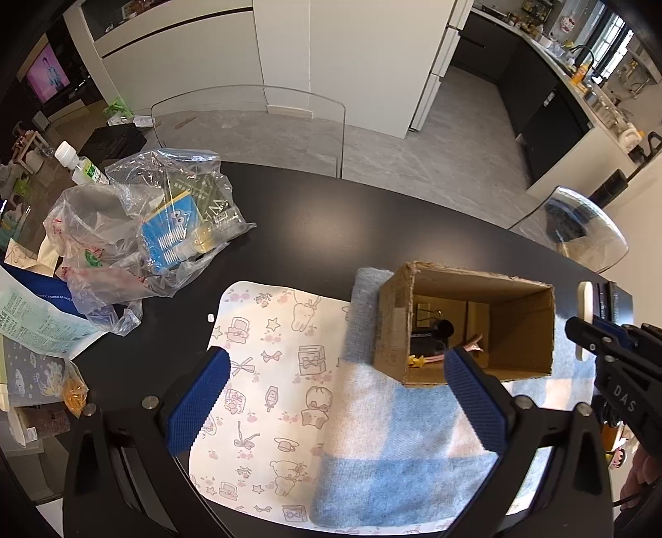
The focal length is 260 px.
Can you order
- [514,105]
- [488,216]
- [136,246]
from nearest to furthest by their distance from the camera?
[136,246], [488,216], [514,105]

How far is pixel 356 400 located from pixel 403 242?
239 millimetres

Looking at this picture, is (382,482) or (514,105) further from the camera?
(514,105)

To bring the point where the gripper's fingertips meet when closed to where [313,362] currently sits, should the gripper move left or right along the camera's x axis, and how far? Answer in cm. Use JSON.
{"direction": "left", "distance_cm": 3.1}

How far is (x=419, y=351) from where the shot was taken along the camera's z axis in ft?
0.99

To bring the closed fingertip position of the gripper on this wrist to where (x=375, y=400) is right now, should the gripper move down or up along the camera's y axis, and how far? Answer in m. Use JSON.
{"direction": "down", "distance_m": 0.123}

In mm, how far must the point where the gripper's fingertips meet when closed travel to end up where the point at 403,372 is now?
87

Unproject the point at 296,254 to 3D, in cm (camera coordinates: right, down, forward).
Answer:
(-5.7, -2.8, 36.7)

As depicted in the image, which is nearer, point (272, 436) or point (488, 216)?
point (272, 436)

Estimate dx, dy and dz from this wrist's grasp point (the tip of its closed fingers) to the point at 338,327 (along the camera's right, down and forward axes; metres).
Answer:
(0.003, 0.038, 0.211)

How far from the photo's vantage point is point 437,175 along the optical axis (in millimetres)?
1302

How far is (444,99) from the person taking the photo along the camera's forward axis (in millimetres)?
1541

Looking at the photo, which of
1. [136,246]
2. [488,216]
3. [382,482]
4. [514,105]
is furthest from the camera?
[514,105]

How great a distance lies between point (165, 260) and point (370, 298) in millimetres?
318

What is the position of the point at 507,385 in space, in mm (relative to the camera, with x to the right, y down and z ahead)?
(266, 174, 302)

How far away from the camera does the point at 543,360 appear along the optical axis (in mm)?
207

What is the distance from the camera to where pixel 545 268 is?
388 millimetres

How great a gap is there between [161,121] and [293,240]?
1992mm

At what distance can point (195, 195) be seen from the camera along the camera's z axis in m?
0.35

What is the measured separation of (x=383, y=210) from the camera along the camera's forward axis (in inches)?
15.58

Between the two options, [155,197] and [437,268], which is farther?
[155,197]

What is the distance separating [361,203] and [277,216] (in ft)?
0.44

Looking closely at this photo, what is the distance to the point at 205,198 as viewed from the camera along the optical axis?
0.35 meters

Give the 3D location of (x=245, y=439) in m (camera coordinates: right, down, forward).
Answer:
(-0.128, 0.235, 0.289)

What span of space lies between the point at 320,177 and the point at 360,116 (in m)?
1.17

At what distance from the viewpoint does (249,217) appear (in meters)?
0.38

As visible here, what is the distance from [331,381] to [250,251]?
21.9cm
